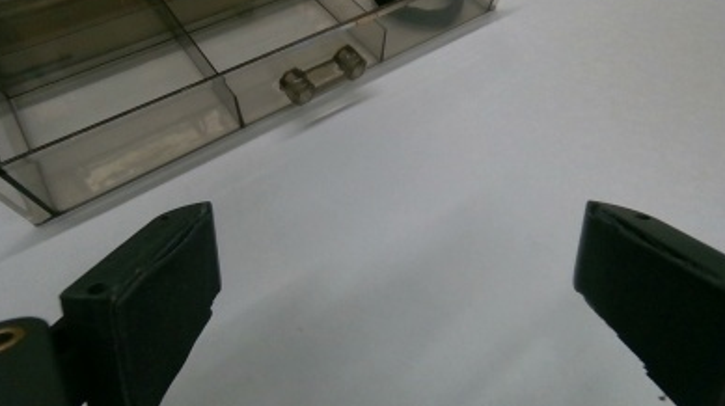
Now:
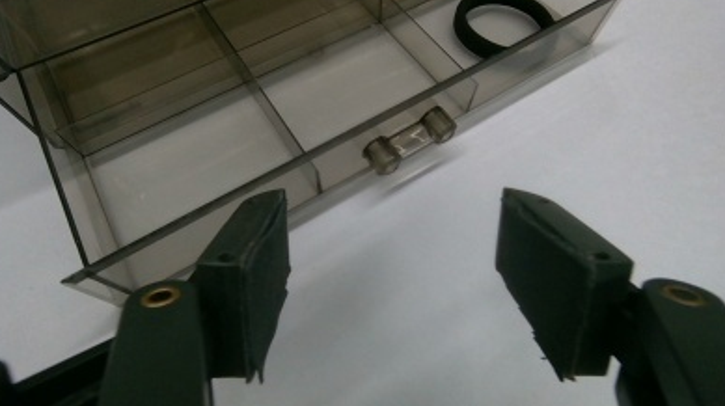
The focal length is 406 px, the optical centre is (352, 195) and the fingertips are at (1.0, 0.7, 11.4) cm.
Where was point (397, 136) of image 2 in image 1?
[312, 71]
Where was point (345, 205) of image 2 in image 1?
[266, 137]
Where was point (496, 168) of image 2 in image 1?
[407, 105]
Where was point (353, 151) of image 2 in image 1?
[272, 86]
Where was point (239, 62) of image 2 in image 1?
[169, 14]
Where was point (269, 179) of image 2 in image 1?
[182, 94]
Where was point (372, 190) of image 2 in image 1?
[292, 123]
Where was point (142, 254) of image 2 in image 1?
[52, 154]
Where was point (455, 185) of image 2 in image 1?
[370, 119]
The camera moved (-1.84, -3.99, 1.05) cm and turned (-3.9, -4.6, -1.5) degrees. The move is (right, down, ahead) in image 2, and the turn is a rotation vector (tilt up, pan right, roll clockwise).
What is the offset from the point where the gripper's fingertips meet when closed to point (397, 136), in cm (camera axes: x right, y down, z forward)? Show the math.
In image 1: (312, 71)
Lens distortion: small
Without the rotation = (312, 71) rotated by (3.9, 4.6, 1.5) degrees = (348, 40)
Shift in y = 40 − 136 = -96 px
Pixels from centre = 40 − 195 = -155 px
Depth = (focal length × move down − pixels from centre × move ahead) / shift = (406 × (-3.99) − (-155) × 1.05) / (-96) = (-1619.94 − (-162.75)) / (-96) = -1457.19 / (-96) = 15.2 cm
Right of the camera = (x − centre x) × depth / focal length = (397 − 352) × 15.2 / 406 = 1.7 cm
Down from the camera = (y − centre y) × depth / focal length = (136 − 195) × 15.2 / 406 = -2.2 cm
From the fingertips = (right, down, depth) − fingertips = (1.7, -2.2, 15.2) − (1.0, 0.7, 11.4) = (0.7, -2.9, 3.8) cm
Is that point where the fingertips would close? no
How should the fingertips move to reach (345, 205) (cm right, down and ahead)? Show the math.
In image 1: (266, 137)
Lens distortion: small
Without the rotation = (266, 137) rotated by (3.9, 4.6, 1.5) degrees = (301, 108)
Shift in y = 108 − 205 = -97 px
Pixels from centre = 108 − 195 = -87 px
Depth = (focal length × move down − pixels from centre × move ahead) / shift = (406 × (-3.99) − (-87) × 1.05) / (-97) = (-1619.94 − (-91.35)) / (-97) = -1528.59 / (-97) = 15.8 cm
Right of the camera = (x − centre x) × depth / focal length = (345 − 352) × 15.8 / 406 = -0.3 cm
Down from the camera = (y − centre y) × depth / focal length = (205 − 195) × 15.8 / 406 = 0.4 cm
From the fingertips = (right, down, depth) − fingertips = (-0.3, 0.4, 15.8) − (1.0, 0.7, 11.4) = (-1.3, -0.3, 4.4) cm
Is that point where the fingertips would close? no
